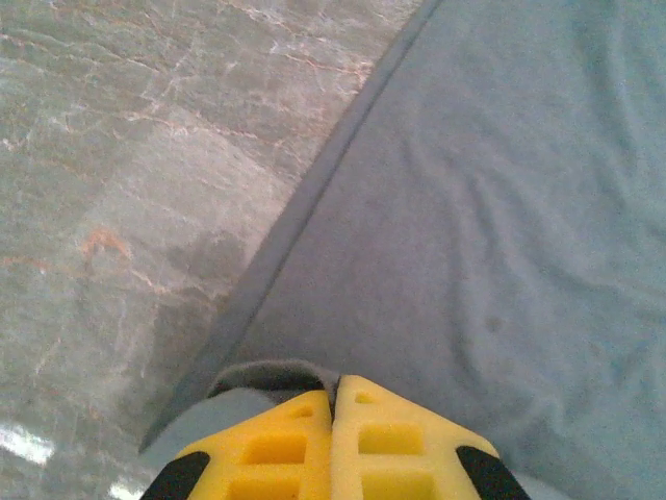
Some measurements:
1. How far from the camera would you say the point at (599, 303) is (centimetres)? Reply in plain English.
Close to 24.1 centimetres.
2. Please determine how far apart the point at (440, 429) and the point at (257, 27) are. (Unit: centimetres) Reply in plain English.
roughly 18.7 centimetres
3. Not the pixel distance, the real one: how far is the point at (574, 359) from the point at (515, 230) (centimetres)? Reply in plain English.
My estimate is 8.5 centimetres.
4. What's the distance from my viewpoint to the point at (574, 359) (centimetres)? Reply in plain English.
It's roughly 23.5 centimetres from the lens.
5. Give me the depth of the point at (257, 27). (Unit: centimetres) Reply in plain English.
I'd estimate 18.9 centimetres.
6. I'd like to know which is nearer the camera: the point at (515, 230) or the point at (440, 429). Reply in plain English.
The point at (440, 429) is in front.
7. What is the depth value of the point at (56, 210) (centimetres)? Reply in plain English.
Approximately 16.6 centimetres.
